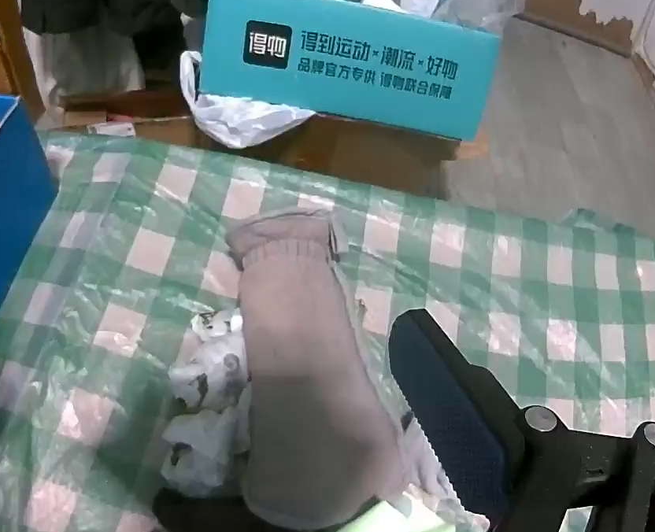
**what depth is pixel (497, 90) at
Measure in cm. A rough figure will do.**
119 centimetres.

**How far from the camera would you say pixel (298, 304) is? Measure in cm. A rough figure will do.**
30 centimetres.

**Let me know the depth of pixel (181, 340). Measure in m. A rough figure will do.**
0.33 metres.

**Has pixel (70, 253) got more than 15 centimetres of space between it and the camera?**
Yes.

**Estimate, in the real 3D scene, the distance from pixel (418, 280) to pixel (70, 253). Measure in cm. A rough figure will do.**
28 centimetres.

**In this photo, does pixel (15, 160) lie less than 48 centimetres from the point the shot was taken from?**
Yes.

